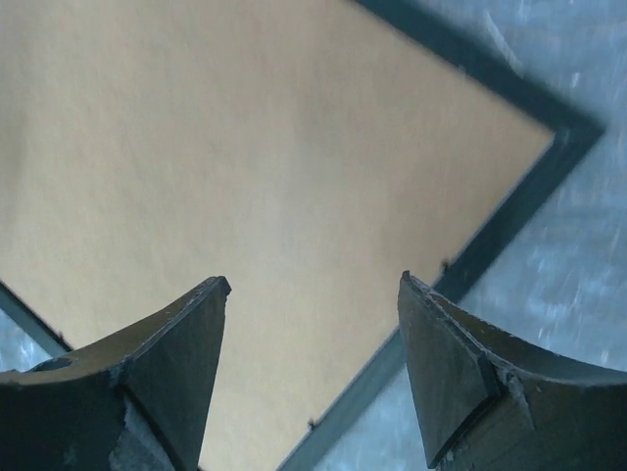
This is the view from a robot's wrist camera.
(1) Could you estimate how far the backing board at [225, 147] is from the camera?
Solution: 26.7 centimetres, roughly.
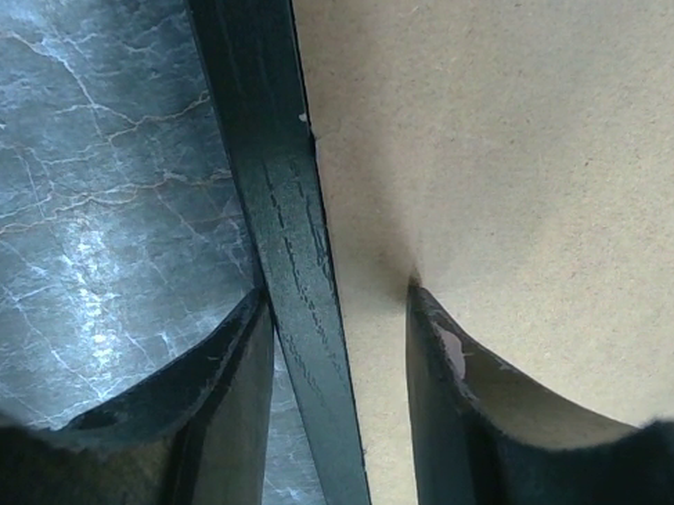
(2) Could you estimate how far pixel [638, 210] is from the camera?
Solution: 14.6 centimetres, roughly.
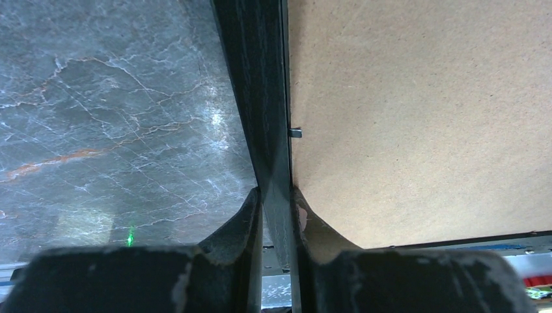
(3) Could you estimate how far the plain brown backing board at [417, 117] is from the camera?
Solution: 11.4 centimetres, roughly.
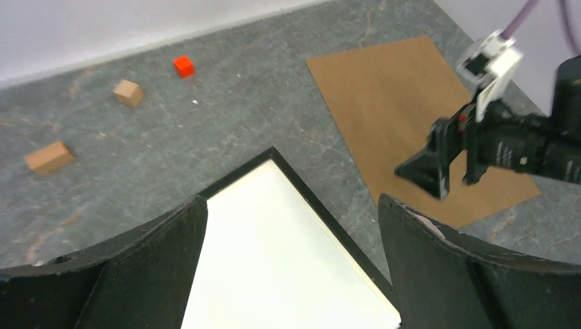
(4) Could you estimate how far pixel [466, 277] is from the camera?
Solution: 7.2 centimetres, roughly.
